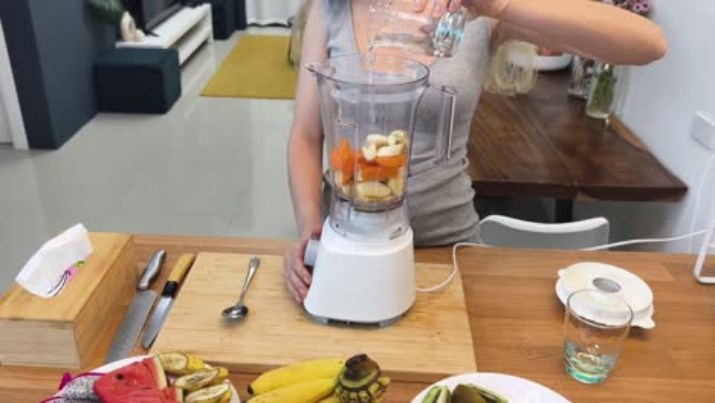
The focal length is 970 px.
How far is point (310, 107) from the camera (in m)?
1.589
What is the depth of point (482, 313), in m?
1.356
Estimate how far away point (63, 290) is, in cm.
124.2
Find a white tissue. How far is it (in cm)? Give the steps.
Pixel: (54, 261)
Edges: (25, 289), (86, 231)
Size in pixels = sqrt((86 - 25)^2 + (289 - 231)^2) = 84 px
True size: about 10.9 cm
Depth = focal length * true size / size in pixels = 970 * 10.9 / 84 = 125.9 cm
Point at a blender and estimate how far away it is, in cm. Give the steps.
Pixel: (368, 186)
Edges: (356, 321), (381, 58)
Size in pixels = sqrt((381 - 356)^2 + (321 - 58)^2) = 264 px
True size: about 34.7 cm
Depth = focal length * true size / size in pixels = 970 * 34.7 / 264 = 127.5 cm
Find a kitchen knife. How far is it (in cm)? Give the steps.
Pixel: (136, 312)
Edges: (115, 361), (162, 251)
Size in pixels = sqrt((162 - 115)^2 + (361 - 251)^2) = 120 px
True size: about 16.1 cm
Depth = focal length * true size / size in pixels = 970 * 16.1 / 120 = 130.1 cm
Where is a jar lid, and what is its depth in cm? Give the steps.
Pixel: (608, 284)
Edges: (559, 270), (653, 298)
Size in pixels = sqrt((653 - 559)^2 + (298 - 270)^2) = 98 px
True size: about 13.9 cm
Depth = focal length * true size / size in pixels = 970 * 13.9 / 98 = 137.6 cm
